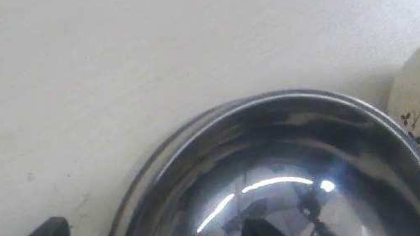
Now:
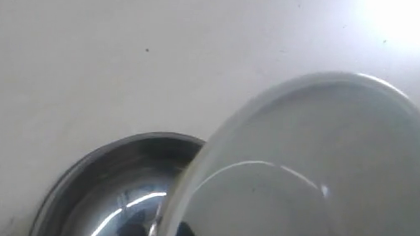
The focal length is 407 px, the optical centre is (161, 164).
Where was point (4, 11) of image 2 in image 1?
out of view
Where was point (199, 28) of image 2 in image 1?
out of view
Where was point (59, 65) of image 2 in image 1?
[149, 2]
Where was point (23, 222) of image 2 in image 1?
[100, 201]
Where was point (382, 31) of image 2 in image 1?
out of view
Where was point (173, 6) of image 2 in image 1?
out of view
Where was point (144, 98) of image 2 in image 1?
[253, 49]
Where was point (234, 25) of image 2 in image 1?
out of view
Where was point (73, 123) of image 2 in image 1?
[164, 78]
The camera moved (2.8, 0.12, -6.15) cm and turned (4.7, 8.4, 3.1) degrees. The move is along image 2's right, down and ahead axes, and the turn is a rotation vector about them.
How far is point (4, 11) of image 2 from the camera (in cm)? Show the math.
Same point in image 1: out of view, so can't triangulate
Depth ≈ 27.9 cm
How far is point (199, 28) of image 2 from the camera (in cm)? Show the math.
Same point in image 1: out of view, so can't triangulate
Depth ≈ 34.5 cm
